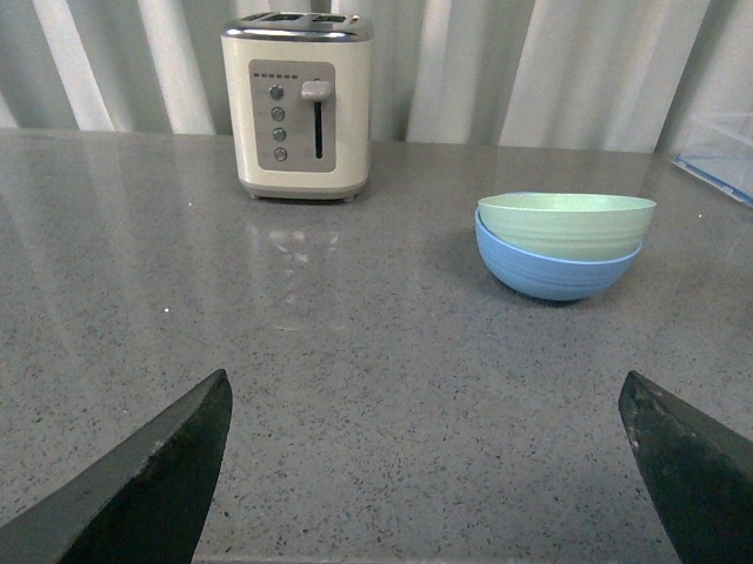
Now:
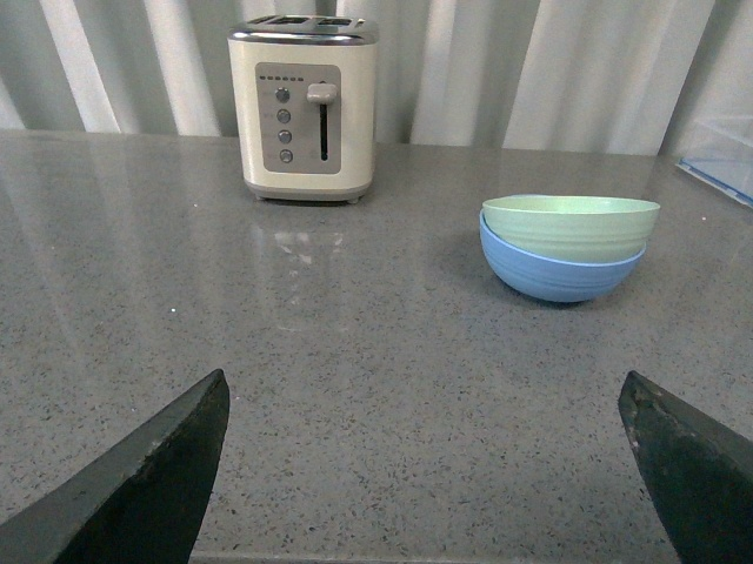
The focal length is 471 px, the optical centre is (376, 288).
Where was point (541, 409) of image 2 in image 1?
[537, 408]
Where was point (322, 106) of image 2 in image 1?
[317, 103]
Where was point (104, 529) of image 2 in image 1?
on the gripper
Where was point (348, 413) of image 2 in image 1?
[343, 413]
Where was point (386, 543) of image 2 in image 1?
[380, 545]
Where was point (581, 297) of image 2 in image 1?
[577, 296]
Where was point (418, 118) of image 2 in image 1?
[414, 115]
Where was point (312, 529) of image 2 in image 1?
[306, 531]
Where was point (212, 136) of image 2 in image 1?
[206, 135]
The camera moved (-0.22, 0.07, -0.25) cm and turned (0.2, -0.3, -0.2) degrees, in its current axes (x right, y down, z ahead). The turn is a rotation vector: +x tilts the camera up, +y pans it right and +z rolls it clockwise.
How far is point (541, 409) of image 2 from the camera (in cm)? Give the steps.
Same point in image 1: (537, 408)
Lens distortion: small
With the camera's turn undone = (537, 408) rotated by (-0.2, 0.3, 0.2) degrees = (539, 411)
Parallax in x = 539 - 541 = -2 px, too small to triangulate
Estimated depth ≈ 29.5 cm
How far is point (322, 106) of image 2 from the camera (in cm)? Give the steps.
Same point in image 1: (317, 103)
Lens distortion: small
With the camera's turn undone = (317, 103) rotated by (-0.2, 0.3, 0.2) degrees = (320, 105)
Parallax in x = 320 - 322 = -2 px, too small to triangulate
Estimated depth ≈ 47.6 cm
